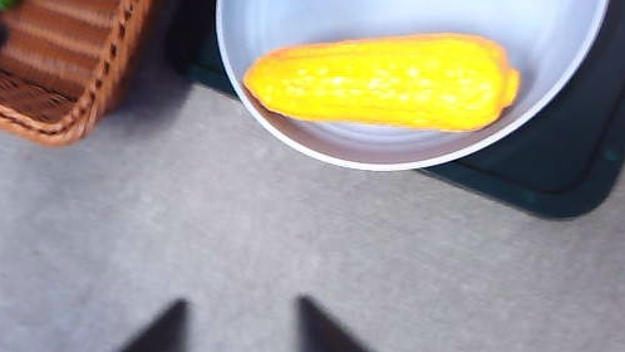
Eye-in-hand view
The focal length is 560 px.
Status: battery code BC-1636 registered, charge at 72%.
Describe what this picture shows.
A yellow ear of corn lies in a pale round bowl or pan on a dark flat item, with part of a brown woven basket to the left and dark gripper tips at the bottom, over a grey surface.
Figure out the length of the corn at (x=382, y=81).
About 0.139 m.
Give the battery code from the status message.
BC-1636
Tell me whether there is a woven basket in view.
Yes, part of a brown woven basket is in view.
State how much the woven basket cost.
Can't tell from the photo.
